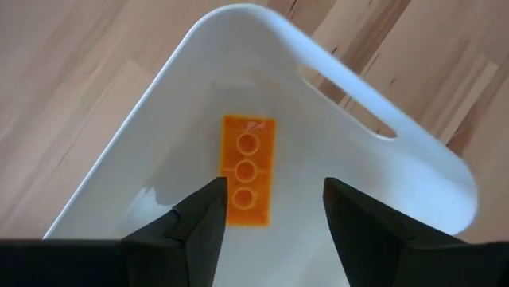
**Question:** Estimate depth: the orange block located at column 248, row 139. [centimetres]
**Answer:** 14.7 cm from the camera.

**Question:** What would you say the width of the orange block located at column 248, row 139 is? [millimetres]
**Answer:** Around 30 mm, I'd say.

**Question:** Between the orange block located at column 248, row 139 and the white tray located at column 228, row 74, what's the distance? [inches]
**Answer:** ~2.1 in

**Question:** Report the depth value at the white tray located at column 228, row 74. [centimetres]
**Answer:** Maybe 17.4 cm.

